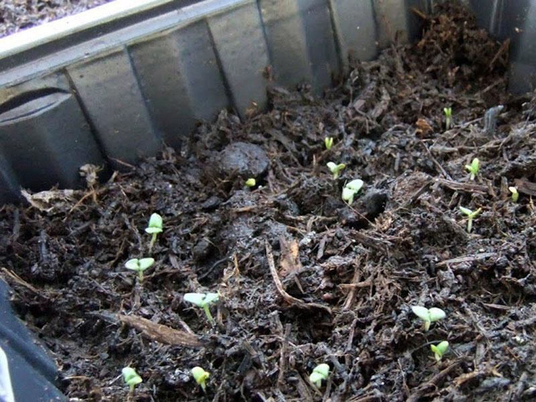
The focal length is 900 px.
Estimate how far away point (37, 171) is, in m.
0.301
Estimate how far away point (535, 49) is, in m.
0.324
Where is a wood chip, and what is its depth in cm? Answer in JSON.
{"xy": [161, 331], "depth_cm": 25.9}
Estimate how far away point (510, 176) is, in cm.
28.6
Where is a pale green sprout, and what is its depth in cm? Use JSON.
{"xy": [154, 228], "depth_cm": 28.0}
